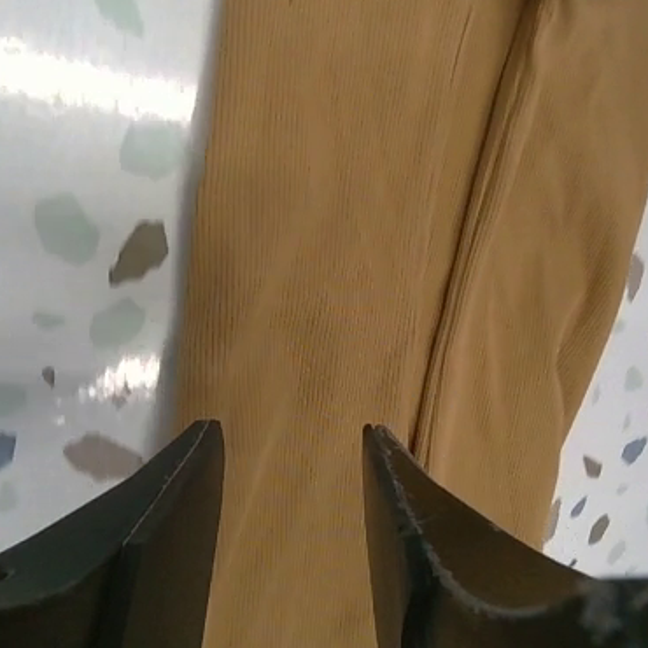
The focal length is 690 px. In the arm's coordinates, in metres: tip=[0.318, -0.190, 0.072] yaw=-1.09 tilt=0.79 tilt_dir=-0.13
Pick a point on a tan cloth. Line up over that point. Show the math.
Tan cloth: at (447, 72)
Where the gripper would land: (195, 368)
Gap right in the image: about 0.085 m
Gap up in the image: about 0.088 m
Image right, in the arm's axes = (cos(yaw), sin(yaw)) = (cos(-1.09), sin(-1.09)) = (0.462, -0.887)
Image up, in the arm's axes = (-sin(yaw), cos(yaw)) = (0.887, 0.462)
Move = gap right * image right + gap up * image up = 0.085 * (0.462, -0.887) + 0.088 * (0.887, 0.462) = (0.117, -0.035) m
New position = tip + move = (0.318, -0.190) + (0.117, -0.035) = (0.435, -0.225) m
Distance to move = sqrt(0.117^2 + (-0.035)^2) = 0.122 m
Already lined up (within 0.02 m)? 0.122 >= 0.02, so no
